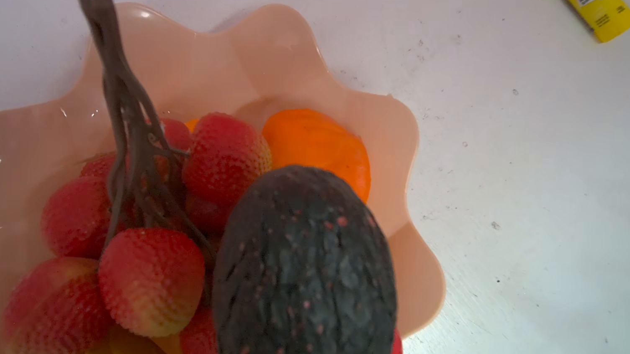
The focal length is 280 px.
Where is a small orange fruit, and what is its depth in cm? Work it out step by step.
Pixel: (306, 137)
Edges: (263, 128), (370, 167)
Apparent size = sqrt((370 - 263)**2 + (167 - 128)**2) = 114 px
Real size ~ 5.9 cm
Distance from the camera = focal length * real size / apparent size = 280 * 5.9 / 114 = 14.5 cm
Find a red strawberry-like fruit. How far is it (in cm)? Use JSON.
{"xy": [57, 321], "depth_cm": 9.7}
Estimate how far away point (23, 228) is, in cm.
15.3
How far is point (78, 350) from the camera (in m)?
0.104
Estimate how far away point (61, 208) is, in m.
0.120
